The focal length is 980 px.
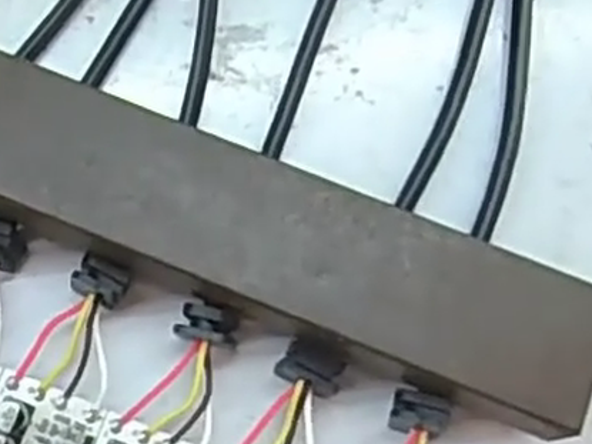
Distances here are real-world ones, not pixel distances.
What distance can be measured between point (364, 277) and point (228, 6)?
0.074 metres

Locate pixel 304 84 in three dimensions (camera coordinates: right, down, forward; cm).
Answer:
(0.1, -3.1, 22.6)

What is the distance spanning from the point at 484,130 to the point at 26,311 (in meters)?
0.109

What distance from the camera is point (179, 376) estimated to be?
8.13 inches

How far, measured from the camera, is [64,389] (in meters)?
0.202

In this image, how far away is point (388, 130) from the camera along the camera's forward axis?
227 millimetres

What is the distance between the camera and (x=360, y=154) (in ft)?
0.736

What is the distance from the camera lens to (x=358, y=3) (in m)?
0.233

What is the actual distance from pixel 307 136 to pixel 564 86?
5.8 centimetres

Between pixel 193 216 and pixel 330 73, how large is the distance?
0.176 feet

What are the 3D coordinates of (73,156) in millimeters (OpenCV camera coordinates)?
(-45, -13, 196)

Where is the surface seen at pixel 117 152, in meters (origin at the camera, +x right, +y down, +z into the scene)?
(-0.037, -0.014, 0.198)

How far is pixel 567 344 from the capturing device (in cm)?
20.1

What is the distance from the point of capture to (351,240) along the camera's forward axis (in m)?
0.200

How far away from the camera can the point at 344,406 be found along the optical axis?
0.216m

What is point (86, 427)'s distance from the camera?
0.201 metres
